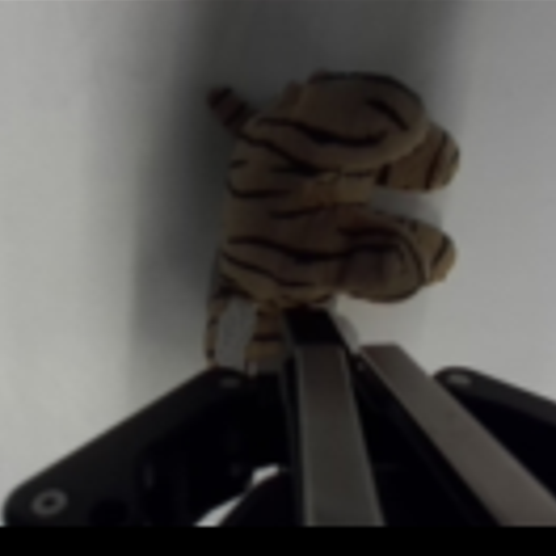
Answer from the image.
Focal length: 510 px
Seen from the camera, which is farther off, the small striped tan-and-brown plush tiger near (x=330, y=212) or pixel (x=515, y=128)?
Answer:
I'd go with pixel (x=515, y=128).
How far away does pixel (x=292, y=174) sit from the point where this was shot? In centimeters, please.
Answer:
Around 18.1 centimeters.
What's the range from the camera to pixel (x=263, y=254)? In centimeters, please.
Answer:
Roughly 18.3 centimeters from the viewpoint.
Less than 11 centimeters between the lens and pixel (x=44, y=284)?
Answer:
No.
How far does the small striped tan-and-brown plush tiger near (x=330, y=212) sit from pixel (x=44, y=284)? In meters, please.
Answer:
Looks like 0.135 meters.
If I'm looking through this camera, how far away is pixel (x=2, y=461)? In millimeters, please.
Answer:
About 243 millimeters.
